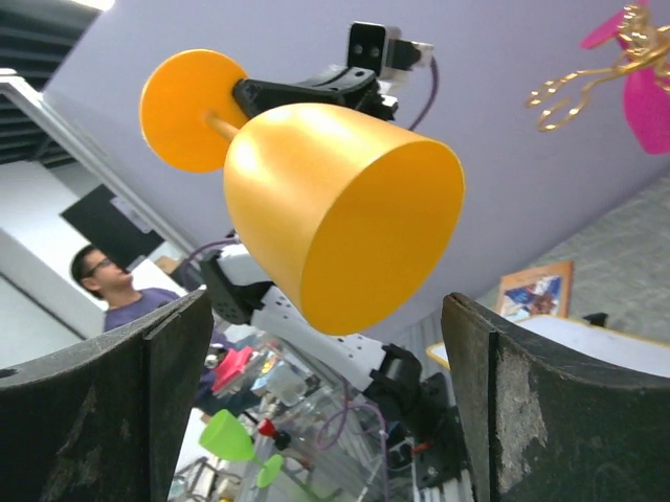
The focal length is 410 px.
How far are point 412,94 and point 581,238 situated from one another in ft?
1.291

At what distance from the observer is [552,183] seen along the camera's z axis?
0.754m

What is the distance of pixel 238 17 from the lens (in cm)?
70.2

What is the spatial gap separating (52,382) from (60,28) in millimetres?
3614

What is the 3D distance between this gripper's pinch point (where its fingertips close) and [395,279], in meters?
0.028

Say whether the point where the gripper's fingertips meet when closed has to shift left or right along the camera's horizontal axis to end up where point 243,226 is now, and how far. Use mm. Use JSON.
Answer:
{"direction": "left", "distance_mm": 35}

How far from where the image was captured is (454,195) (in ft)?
0.523

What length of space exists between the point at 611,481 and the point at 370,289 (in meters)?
0.100

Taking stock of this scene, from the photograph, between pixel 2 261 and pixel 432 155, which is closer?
pixel 432 155

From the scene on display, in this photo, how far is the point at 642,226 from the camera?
25.30 inches

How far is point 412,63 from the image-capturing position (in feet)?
1.137

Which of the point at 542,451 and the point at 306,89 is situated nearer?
the point at 542,451

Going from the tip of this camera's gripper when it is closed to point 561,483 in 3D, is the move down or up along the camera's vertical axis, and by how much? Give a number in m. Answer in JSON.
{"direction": "down", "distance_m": 0.026}

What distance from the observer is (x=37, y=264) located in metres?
3.108

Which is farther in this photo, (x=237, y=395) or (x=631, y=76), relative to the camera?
(x=237, y=395)

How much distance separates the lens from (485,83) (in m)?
0.700

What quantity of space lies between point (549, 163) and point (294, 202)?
73.7 cm

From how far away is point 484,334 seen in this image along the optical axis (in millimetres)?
107

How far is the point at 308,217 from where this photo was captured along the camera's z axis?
0.125 m

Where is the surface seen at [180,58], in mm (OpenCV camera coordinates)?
(-89, -104, 224)

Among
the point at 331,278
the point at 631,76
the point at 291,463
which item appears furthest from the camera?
the point at 291,463

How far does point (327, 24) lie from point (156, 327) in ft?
2.337

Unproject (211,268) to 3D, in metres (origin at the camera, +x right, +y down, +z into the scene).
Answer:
(-0.166, 0.026, 0.523)

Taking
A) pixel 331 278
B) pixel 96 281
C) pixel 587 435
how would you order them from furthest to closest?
pixel 96 281, pixel 331 278, pixel 587 435

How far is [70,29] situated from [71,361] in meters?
3.655

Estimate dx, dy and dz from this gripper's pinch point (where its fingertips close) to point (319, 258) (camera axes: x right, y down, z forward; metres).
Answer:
(-0.004, -0.013, -0.020)

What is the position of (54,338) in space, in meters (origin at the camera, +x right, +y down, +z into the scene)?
(-2.264, 0.710, 3.201)
